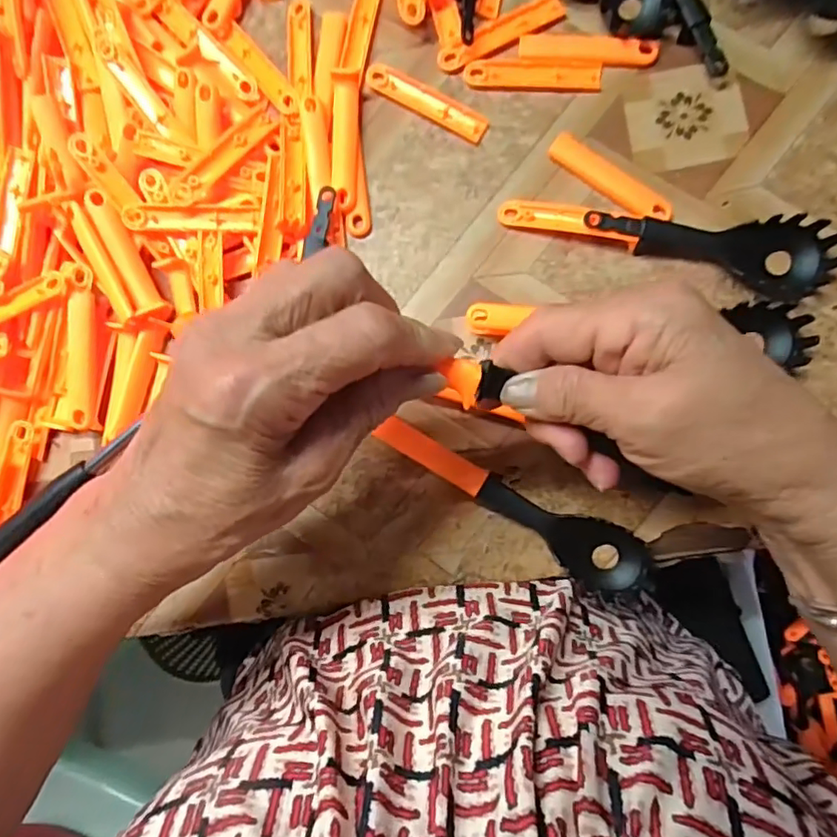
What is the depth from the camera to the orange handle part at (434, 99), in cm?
32.5
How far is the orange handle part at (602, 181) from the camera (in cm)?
31.3
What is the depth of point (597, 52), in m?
0.314
